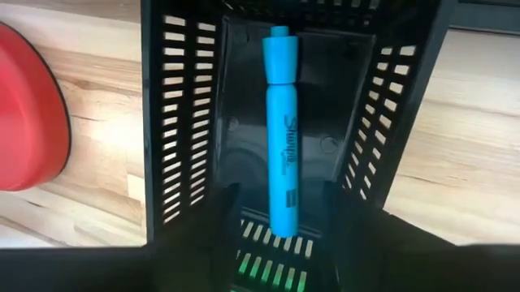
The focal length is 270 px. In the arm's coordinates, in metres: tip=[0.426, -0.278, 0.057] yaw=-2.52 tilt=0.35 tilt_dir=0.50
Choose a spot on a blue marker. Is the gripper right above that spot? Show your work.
Blue marker: pixel (282, 130)
Going straight down, the gripper lands at: (308, 150)
Error right in the image: about -0.013 m
Error up in the image: about 0.015 m
Image right, in the arm's axes = (cos(yaw), sin(yaw)) = (cos(-2.52), sin(-2.52)) = (-0.813, -0.582)
Image up, in the arm's axes = (-sin(yaw), cos(yaw)) = (0.582, -0.813)
Move = error right * image right + error up * image up = -0.013 * (-0.813, -0.582) + 0.015 * (0.582, -0.813) = (0.019, -0.005) m
Target = tip + move = (0.426, -0.278) + (0.019, -0.005) = (0.445, -0.283) m
Distance to move = sqrt(0.019^2 + (-0.005)^2) = 0.01965 m
Lined up (within 0.02 m)? 0.01965 < 0.02, so yes
